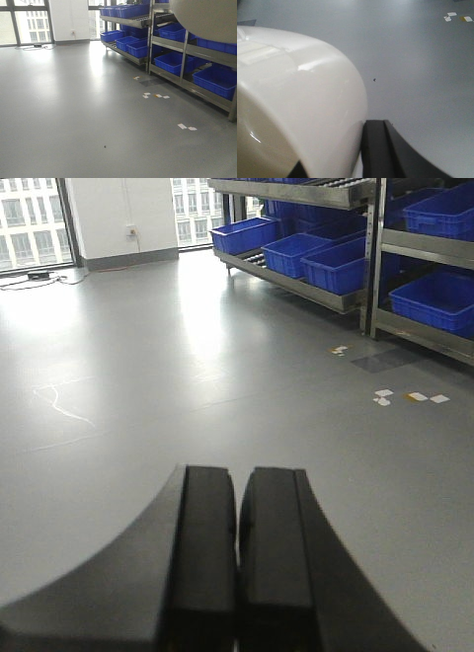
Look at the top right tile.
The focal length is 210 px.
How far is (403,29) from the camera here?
1687mm

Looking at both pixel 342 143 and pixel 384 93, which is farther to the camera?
pixel 384 93

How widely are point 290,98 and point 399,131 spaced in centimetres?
114.1

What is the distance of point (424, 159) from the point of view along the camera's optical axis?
0.082 meters

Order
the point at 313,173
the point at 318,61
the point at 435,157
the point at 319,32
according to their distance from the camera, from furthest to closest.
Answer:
the point at 319,32, the point at 435,157, the point at 318,61, the point at 313,173

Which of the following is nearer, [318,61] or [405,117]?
[318,61]

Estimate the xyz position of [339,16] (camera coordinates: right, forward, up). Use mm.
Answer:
(-145, 1952, 675)

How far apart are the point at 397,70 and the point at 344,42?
527 millimetres

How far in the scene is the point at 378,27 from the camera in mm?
1756

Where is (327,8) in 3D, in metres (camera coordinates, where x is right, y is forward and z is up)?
(-0.282, 2.072, 0.798)

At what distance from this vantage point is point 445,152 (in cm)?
105.9

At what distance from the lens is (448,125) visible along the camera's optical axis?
1.140 m

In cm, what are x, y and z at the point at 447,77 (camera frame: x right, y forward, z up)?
(56.3, 132.7, 6.8)

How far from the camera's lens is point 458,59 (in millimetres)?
1406

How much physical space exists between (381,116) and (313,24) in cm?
116.1

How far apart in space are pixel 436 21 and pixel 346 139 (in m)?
1.797

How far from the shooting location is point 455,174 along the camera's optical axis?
994mm

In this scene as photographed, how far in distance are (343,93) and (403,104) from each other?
1.198 m

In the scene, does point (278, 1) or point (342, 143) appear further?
point (278, 1)

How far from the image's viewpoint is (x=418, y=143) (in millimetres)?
1109

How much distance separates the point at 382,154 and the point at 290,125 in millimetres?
37

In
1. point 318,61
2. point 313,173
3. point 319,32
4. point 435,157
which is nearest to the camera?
point 313,173

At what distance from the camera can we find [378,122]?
0.366 feet
